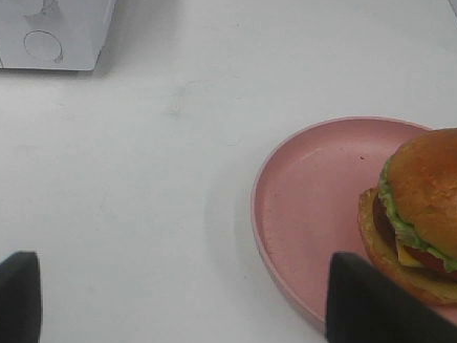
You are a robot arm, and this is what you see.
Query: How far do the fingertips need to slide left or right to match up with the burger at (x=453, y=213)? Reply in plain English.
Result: 16.5 centimetres to the right or so.
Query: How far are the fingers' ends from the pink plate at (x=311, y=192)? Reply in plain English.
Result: Looks like 33.2 centimetres.
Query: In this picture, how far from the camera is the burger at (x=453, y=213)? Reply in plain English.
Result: Maybe 31.8 centimetres.
